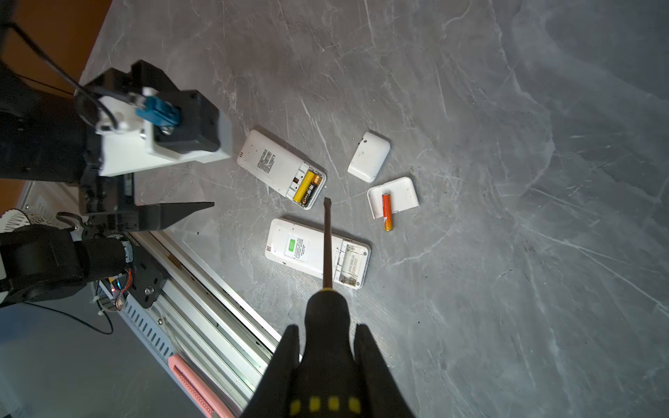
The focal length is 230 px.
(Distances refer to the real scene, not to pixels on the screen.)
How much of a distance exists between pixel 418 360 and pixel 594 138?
0.973 feet

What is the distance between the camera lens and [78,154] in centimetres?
16.8

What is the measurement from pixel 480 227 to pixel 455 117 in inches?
4.90

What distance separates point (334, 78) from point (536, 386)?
412 mm

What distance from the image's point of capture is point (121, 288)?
0.407 m

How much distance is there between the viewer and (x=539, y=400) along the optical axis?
9.90 inches

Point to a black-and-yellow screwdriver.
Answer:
(327,239)

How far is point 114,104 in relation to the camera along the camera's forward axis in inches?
6.88

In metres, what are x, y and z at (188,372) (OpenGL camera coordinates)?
(-0.213, -0.246, -0.361)

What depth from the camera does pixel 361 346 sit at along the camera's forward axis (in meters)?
0.079

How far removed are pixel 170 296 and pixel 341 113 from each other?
0.389 meters

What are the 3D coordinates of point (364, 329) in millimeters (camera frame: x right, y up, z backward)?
(14, -44, -87)

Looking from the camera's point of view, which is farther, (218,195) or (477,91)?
(218,195)

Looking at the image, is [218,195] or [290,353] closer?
[290,353]

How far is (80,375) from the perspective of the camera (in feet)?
1.438

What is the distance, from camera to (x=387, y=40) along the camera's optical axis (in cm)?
30.2

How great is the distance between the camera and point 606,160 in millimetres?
241

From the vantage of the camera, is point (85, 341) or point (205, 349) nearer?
point (205, 349)

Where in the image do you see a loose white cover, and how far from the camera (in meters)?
(398, 196), 0.292 meters
